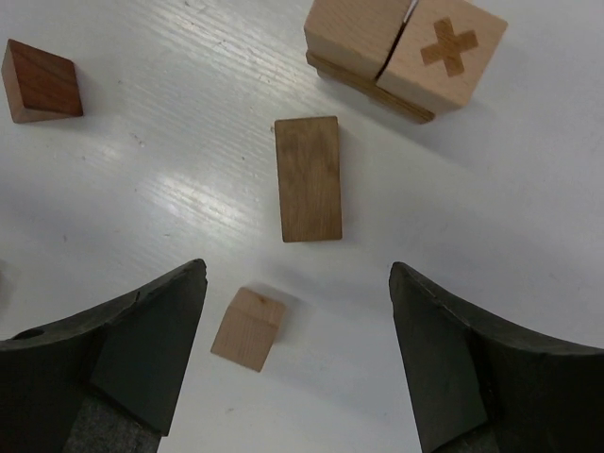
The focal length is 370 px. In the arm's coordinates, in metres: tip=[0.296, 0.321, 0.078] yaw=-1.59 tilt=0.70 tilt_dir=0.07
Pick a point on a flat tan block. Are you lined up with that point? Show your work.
Flat tan block: pixel (308, 191)
Going straight down, the gripper lands at: (304, 249)
Error right in the image ≈ 0.001 m
Error up in the image ≈ 0.029 m
Image right, in the arm's axes = (cos(yaw), sin(yaw)) = (cos(-1.59), sin(-1.59)) = (-0.019, -1.000)
Image up, in the arm's axes = (-sin(yaw), cos(yaw)) = (1.000, -0.019)
Move = error right × image right + error up × image up = 0.001 × (-0.019, -1.000) + 0.029 × (1.000, -0.019) = (0.029, -0.002) m
Target = tip + move = (0.296, 0.321) + (0.029, -0.002) = (0.325, 0.319) m
Distance to move = √(0.029² + (-0.002)²) = 0.029 m
Lined up (within 0.02 m)? 0.029 ≥ 0.02, so no
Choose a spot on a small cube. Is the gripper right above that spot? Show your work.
Small cube: pixel (248, 327)
Going straight down, the gripper lands at: (304, 249)
Error right in the image ≈ -0.030 m
Error up in the image ≈ -0.043 m
Image right, in the arm's axes = (cos(yaw), sin(yaw)) = (cos(-1.59), sin(-1.59)) = (-0.019, -1.000)
Image up, in the arm's axes = (-sin(yaw), cos(yaw)) = (1.000, -0.019)
Move = error right × image right + error up × image up = -0.030 × (-0.019, -1.000) + (-0.043) × (1.000, -0.019) = (-0.042, 0.031) m
Target = tip + move = (0.296, 0.321) + (-0.042, 0.031) = (0.254, 0.352) m
Distance to move = √((-0.042)² + 0.031²) = 0.052 m
Lined up (within 0.02 m)? 0.052 ≥ 0.02, so no
